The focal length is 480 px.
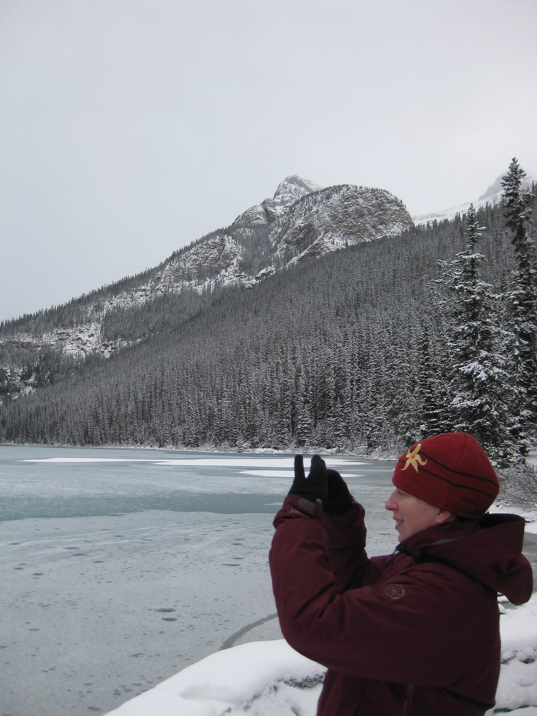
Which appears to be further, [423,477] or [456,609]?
[423,477]

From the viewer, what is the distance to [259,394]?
7850cm

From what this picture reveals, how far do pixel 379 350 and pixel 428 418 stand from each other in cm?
3138

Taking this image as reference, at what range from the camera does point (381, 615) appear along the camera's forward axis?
4.28ft

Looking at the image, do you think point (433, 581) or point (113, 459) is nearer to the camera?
point (433, 581)

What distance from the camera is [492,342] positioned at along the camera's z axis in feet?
66.1

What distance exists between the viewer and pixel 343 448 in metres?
60.7

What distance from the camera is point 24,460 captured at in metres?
41.2

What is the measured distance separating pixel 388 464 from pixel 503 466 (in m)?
21.3

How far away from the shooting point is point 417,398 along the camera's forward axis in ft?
141

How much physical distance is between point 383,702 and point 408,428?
48.8m

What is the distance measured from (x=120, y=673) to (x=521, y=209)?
21384mm

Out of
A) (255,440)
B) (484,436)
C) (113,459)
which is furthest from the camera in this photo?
(255,440)

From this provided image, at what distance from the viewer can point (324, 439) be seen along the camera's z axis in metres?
64.1

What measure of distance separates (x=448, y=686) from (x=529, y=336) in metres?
23.8

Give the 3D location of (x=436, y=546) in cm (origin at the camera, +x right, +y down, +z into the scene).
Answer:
(51, 57, 144)

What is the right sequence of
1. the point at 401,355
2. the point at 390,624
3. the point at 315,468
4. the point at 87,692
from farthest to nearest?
the point at 401,355
the point at 87,692
the point at 315,468
the point at 390,624

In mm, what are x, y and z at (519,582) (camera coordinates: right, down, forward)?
(753, 672, 1423)

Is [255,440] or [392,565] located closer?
[392,565]

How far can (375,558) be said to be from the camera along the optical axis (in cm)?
189

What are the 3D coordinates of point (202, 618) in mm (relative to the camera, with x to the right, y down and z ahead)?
(-723, 2850, 5203)

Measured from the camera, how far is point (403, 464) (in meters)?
1.65

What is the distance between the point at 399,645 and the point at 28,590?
631cm
